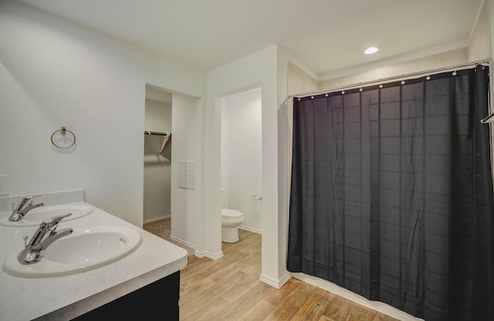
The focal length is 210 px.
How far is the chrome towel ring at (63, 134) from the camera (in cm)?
168.2
